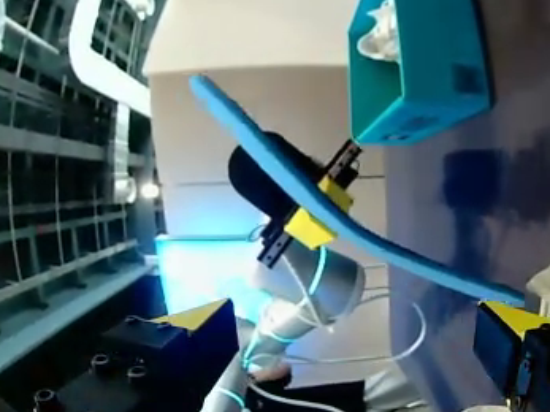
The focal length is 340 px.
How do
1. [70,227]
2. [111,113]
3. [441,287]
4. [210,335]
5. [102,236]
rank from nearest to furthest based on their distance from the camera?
[210,335]
[441,287]
[70,227]
[111,113]
[102,236]

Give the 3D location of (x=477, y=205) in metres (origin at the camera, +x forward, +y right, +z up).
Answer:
(0.448, 0.311, -0.002)

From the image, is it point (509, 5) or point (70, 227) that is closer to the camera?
point (509, 5)

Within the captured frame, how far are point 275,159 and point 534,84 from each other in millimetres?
339

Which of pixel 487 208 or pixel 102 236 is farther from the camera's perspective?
pixel 102 236

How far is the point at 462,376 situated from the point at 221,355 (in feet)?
1.96

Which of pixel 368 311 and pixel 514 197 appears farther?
pixel 368 311

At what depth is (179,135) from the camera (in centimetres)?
190.4

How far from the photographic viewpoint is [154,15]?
209.54 inches

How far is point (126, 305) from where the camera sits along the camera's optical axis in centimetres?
602.6

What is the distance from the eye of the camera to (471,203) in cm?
46.8

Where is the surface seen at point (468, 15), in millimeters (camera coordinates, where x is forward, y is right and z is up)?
(381, 278, 293)

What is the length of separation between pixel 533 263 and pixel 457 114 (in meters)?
0.25

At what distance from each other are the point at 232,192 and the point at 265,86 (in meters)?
0.69

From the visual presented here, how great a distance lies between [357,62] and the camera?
2.461 ft

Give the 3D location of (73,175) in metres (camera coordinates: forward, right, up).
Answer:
(5.026, -3.549, 0.447)

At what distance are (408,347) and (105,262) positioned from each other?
21.271 feet

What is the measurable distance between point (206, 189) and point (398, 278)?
4.755ft

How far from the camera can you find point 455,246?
0.53 metres

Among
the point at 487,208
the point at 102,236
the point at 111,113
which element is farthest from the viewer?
the point at 102,236

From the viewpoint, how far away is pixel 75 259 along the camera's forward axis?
5172 mm

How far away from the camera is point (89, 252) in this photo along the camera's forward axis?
5610 mm

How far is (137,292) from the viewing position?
6419 mm
